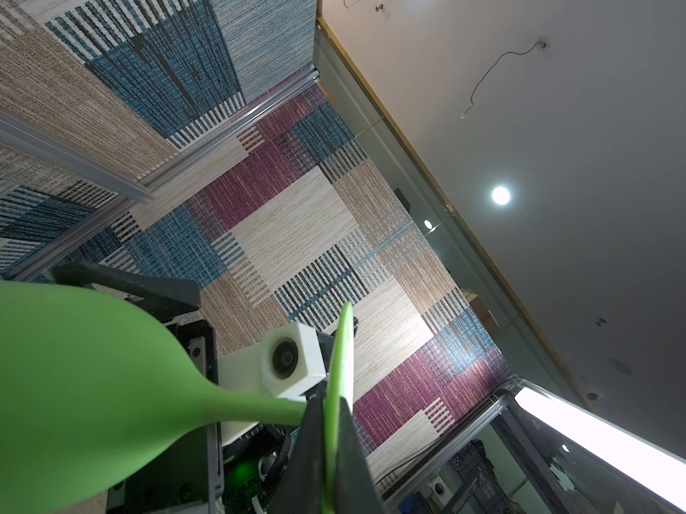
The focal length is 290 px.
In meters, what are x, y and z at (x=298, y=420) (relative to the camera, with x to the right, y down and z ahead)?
(-0.016, 0.054, 0.102)

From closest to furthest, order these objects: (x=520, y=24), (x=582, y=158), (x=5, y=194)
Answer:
(x=5, y=194)
(x=520, y=24)
(x=582, y=158)

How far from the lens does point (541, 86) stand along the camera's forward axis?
58.38 inches

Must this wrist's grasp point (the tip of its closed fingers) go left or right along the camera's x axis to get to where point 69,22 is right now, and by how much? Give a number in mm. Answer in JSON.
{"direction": "left", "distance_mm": 359}

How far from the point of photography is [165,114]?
611mm

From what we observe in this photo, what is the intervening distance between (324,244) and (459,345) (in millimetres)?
474

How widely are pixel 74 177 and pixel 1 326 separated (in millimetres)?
730

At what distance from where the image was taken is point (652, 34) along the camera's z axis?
1.080 meters

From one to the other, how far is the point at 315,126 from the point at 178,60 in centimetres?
38.8

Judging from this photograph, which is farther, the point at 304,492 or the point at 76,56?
the point at 76,56

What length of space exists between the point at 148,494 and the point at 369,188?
2.495 feet

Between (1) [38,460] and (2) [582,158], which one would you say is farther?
(2) [582,158]

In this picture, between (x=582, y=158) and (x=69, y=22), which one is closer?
(x=69, y=22)

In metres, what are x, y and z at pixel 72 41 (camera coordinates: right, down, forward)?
(-0.379, -0.283, 0.382)

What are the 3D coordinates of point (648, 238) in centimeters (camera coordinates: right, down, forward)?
(154.4, -8.8, 151.7)

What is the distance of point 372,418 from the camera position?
820mm

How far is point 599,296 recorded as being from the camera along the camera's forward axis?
6.463 feet

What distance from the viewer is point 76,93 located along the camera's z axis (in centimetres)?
44.8

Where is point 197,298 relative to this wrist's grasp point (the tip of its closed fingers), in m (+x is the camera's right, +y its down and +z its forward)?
(-0.095, -0.022, 0.097)

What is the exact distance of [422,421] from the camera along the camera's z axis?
836 millimetres

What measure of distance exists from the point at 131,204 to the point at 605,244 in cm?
229.7

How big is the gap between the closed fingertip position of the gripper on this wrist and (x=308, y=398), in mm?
99

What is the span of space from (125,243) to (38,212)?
186mm

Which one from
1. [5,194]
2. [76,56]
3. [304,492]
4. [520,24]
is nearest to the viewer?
[304,492]

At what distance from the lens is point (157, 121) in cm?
61.4

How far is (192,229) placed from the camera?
79.0 centimetres

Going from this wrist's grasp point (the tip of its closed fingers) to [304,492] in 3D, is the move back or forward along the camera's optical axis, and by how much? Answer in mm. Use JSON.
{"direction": "back", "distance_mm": 37}
